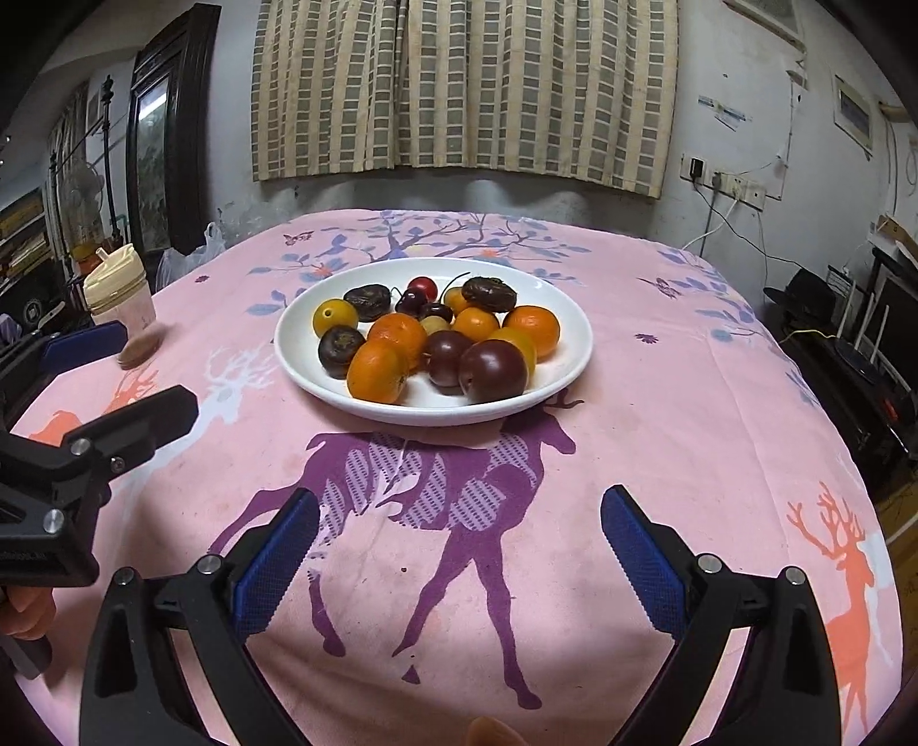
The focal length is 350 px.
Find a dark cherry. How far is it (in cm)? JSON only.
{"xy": [444, 348], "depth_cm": 22.1}
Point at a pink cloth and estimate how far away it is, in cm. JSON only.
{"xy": [438, 604], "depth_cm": 13.7}
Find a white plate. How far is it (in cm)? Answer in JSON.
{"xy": [435, 412], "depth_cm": 18.1}
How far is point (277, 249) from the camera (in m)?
0.502
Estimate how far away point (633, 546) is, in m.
0.084
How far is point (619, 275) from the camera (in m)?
0.455
